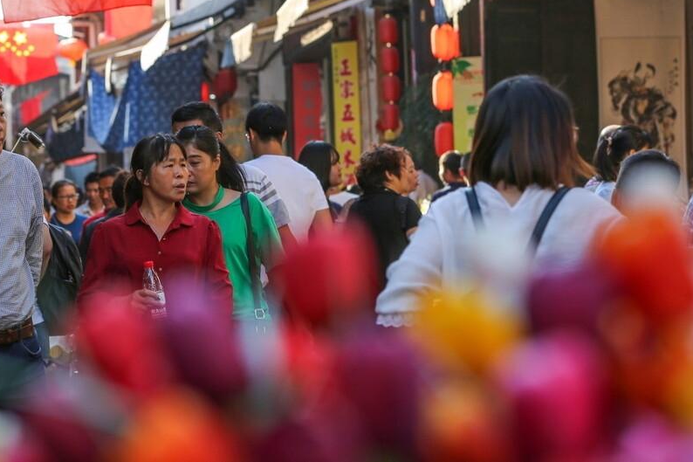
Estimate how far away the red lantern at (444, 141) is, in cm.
1637.5
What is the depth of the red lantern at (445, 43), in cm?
1593.0
